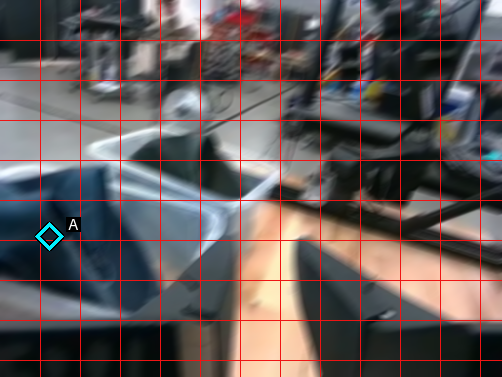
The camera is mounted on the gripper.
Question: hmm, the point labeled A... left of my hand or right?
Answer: Left.

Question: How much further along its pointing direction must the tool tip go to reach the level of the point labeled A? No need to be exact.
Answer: Approximately 151 millimetres.

